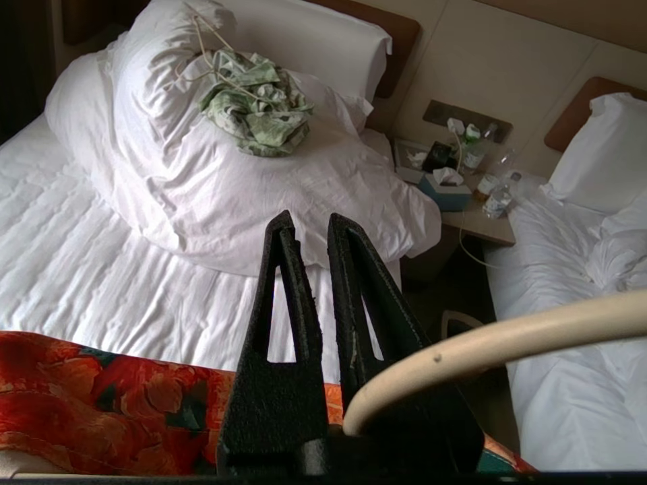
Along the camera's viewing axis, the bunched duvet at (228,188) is 98.3 cm out.
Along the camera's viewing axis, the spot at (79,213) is 105.7 cm out.
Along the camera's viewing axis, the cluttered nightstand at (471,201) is 174.2 cm out.
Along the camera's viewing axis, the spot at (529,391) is 130.4 cm out.
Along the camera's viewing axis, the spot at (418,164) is 175.2 cm out.
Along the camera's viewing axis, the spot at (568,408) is 114.8 cm out.
